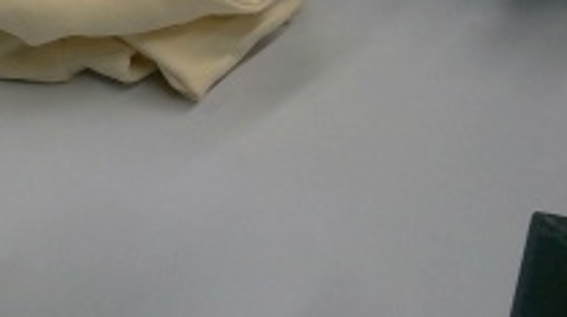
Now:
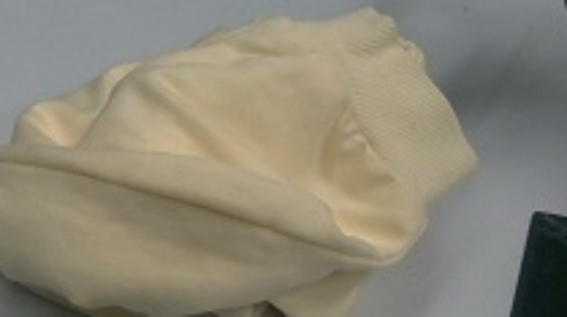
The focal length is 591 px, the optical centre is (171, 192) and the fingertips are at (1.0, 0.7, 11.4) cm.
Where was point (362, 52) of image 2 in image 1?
out of view
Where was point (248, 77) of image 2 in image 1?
out of view
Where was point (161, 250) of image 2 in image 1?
out of view
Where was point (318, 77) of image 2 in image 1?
out of view
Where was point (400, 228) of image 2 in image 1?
out of view
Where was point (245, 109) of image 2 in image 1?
out of view
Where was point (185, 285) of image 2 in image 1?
[55, 1]
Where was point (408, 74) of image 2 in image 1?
out of view
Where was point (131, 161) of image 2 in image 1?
out of view
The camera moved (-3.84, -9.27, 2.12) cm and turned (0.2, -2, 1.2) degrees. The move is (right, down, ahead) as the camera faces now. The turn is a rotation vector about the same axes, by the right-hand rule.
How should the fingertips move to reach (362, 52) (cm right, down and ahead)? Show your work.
In image 1: out of view, so can't triangulate
Depth by eye ~ 21.9 cm
Right of the camera = (x - centre x) * depth / focal length = (362 - 171) * 21.9 / 591 = 7.1 cm
Down from the camera = (y - centre y) * depth / focal length = (52 - 192) * 21.9 / 591 = -5.2 cm
Offset = (right, down, depth) - fingertips = (7.1, -5.2, 21.9) - (1.0, 0.7, 11.4) = (6.1, -5.9, 10.5) cm
Between the fingers? no
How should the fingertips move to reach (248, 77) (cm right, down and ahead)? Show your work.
In image 1: out of view, so can't triangulate
Depth by eye ~ 20.7 cm
Right of the camera = (x - centre x) * depth / focal length = (248 - 171) * 20.7 / 591 = 2.7 cm
Down from the camera = (y - centre y) * depth / focal length = (77 - 192) * 20.7 / 591 = -4.0 cm
Offset = (right, down, depth) - fingertips = (2.7, -4.0, 20.7) - (1.0, 0.7, 11.4) = (1.7, -4.7, 9.3) cm
Between the fingers? no
